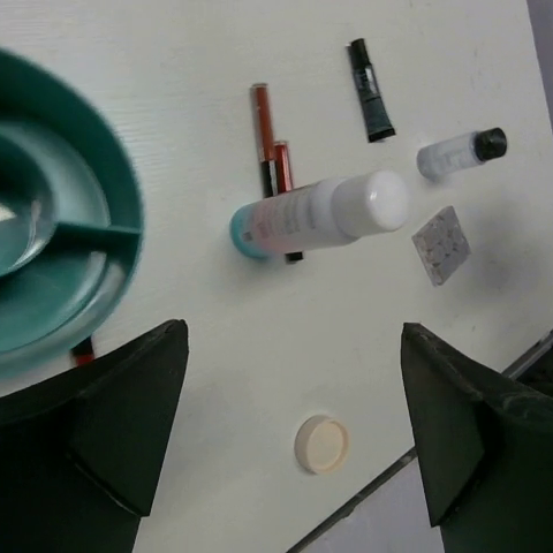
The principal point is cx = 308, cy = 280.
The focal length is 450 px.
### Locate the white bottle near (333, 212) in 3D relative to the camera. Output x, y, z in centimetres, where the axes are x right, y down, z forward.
(1.5, -4.1, 26.9)

